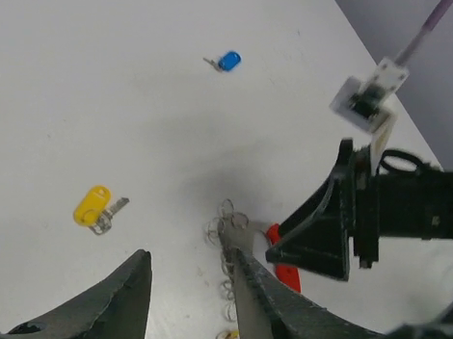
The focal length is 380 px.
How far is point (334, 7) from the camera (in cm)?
73.8
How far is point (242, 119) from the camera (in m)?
0.515
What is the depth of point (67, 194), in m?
0.376
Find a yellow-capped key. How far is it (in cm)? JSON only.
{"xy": [93, 203], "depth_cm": 38.0}
